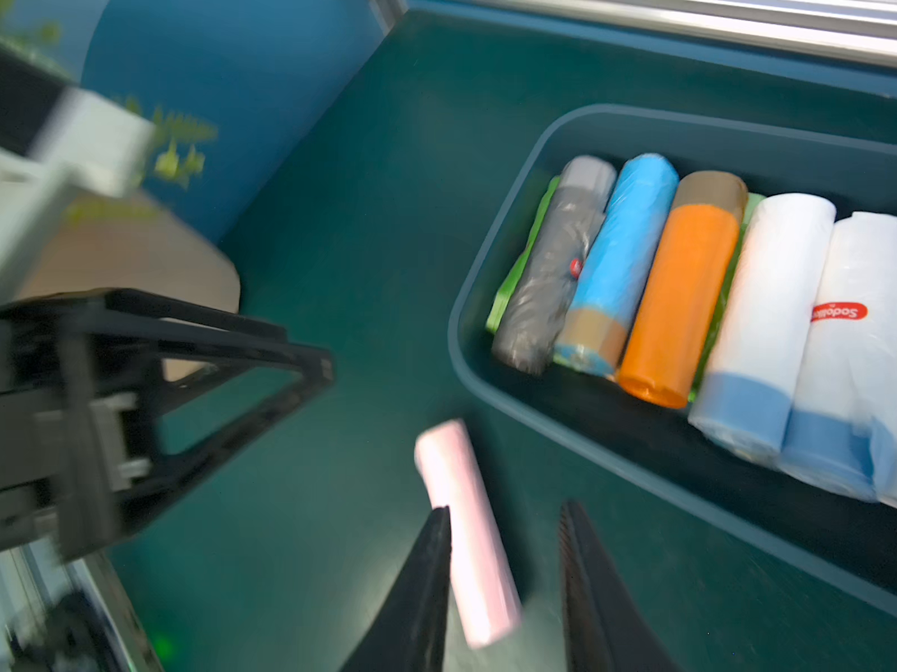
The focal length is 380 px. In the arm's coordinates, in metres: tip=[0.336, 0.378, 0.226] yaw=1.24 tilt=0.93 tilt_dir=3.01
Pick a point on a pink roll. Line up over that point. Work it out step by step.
Pink roll: pixel (484, 589)
Spot straight below the gripper: (567, 523)
Offset right in the image ≈ -0.054 m
Offset up in the image ≈ -0.037 m
Image right, in the arm's axes = (cos(yaw), sin(yaw)) = (cos(1.24), sin(1.24)) = (0.325, 0.946)
Image up, in the arm's axes = (-sin(yaw), cos(yaw)) = (-0.946, 0.325)
Move = offset right × image right + offset up × image up = -0.054 × (0.325, 0.946) + (-0.037) × (-0.946, 0.325) = (0.017, -0.063) m
New position = tip + move = (0.336, 0.378) + (0.017, -0.063) = (0.353, 0.315) m
Distance to move = √(0.017² + (-0.063)²) = 0.065 m
Lined up before moving (within 0.02 m)? 0.065 ≥ 0.02, so no
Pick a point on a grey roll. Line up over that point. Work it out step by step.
Grey roll: pixel (532, 320)
Spot straight below the gripper: (567, 523)
Offset right in the image ≈ -0.009 m
Offset up in the image ≈ 0.119 m
Image right, in the arm's axes = (cos(yaw), sin(yaw)) = (cos(1.24), sin(1.24)) = (0.325, 0.946)
Image up, in the arm's axes = (-sin(yaw), cos(yaw)) = (-0.946, 0.325)
Move = offset right × image right + offset up × image up = -0.009 × (0.325, 0.946) + 0.119 × (-0.946, 0.325) = (-0.115, 0.030) m
New position = tip + move = (0.336, 0.378) + (-0.115, 0.030) = (0.221, 0.408) m
Distance to move = √((-0.115)² + 0.030²) = 0.119 m
Lined up before moving (within 0.02 m)? 0.119 ≥ 0.02, so no
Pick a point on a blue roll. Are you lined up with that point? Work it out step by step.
Blue roll: pixel (588, 348)
Spot straight below the gripper: (567, 523)
Offset right in the image ≈ 0.027 m
Offset up in the image ≈ 0.095 m
Image right, in the arm's axes = (cos(yaw), sin(yaw)) = (cos(1.24), sin(1.24)) = (0.325, 0.946)
Image up, in the arm's axes = (-sin(yaw), cos(yaw)) = (-0.946, 0.325)
Move = offset right × image right + offset up × image up = 0.027 × (0.325, 0.946) + 0.095 × (-0.946, 0.325) = (-0.081, 0.056) m
New position = tip + move = (0.336, 0.378) + (-0.081, 0.056) = (0.255, 0.434) m
Distance to move = √((-0.081)² + 0.056²) = 0.098 m
Lined up (within 0.02 m)? 0.098 ≥ 0.02, so no
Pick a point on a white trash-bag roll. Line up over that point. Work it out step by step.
White trash-bag roll: pixel (846, 400)
Spot straight below the gripper: (567, 523)
Offset right in the image ≈ 0.152 m
Offset up in the image ≈ 0.056 m
Image right, in the arm's axes = (cos(yaw), sin(yaw)) = (cos(1.24), sin(1.24)) = (0.325, 0.946)
Image up, in the arm's axes = (-sin(yaw), cos(yaw)) = (-0.946, 0.325)
Move = offset right × image right + offset up × image up = 0.152 × (0.325, 0.946) + 0.056 × (-0.946, 0.325) = (-0.004, 0.162) m
New position = tip + move = (0.336, 0.378) + (-0.004, 0.162) = (0.332, 0.540) m
Distance to move = √((-0.004)² + 0.162²) = 0.162 m
Lined up before moving (within 0.02 m)? 0.162 ≥ 0.02, so no
